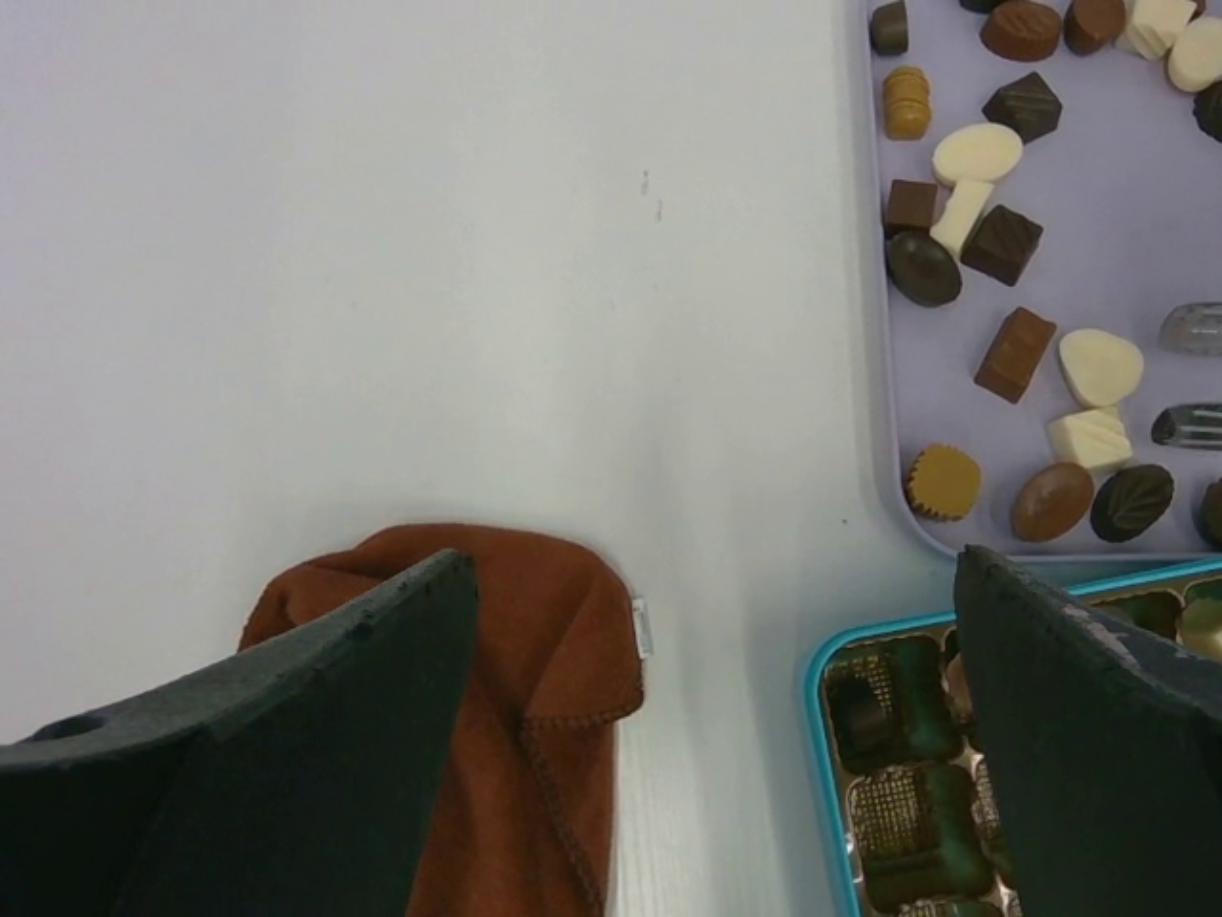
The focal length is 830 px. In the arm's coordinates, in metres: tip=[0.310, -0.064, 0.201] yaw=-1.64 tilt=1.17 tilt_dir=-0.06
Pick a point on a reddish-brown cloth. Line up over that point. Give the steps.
Reddish-brown cloth: pixel (522, 830)
Going straight down, the gripper lands at: (731, 642)
Error right in the picture ≈ -0.074 m
Error up in the picture ≈ -0.066 m
Picture right, in the arm's axes = (cos(yaw), sin(yaw)) = (cos(-1.64), sin(-1.64)) = (-0.069, -0.998)
Picture up, in the arm's axes = (-sin(yaw), cos(yaw)) = (0.998, -0.069)
Move = error right × picture right + error up × picture up = -0.074 × (-0.069, -0.998) + (-0.066) × (0.998, -0.069) = (-0.061, 0.078) m
New position = tip + move = (0.310, -0.064) + (-0.061, 0.078) = (0.249, 0.014) m
Length of the move = √((-0.061)² + 0.078²) = 0.099 m
Lined up before the move (within 0.02 m)? 0.099 ≥ 0.02, so no
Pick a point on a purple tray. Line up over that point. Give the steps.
Purple tray: pixel (1179, 224)
Going straight down, the gripper lands at: (731, 642)
Error right in the picture ≈ 0.204 m
Error up in the picture ≈ 0.181 m
Picture right, in the arm's axes = (cos(yaw), sin(yaw)) = (cos(-1.64), sin(-1.64)) = (-0.069, -0.998)
Picture up, in the arm's axes = (-sin(yaw), cos(yaw)) = (0.998, -0.069)
Move = error right × picture right + error up × picture up = 0.204 × (-0.069, -0.998) + 0.181 × (0.998, -0.069) = (0.167, -0.216) m
New position = tip + move = (0.310, -0.064) + (0.167, -0.216) = (0.477, -0.280) m
Length of the move = √(0.167² + (-0.216)²) = 0.273 m
Lined up before the move (within 0.02 m)? 0.273 ≥ 0.02, so no
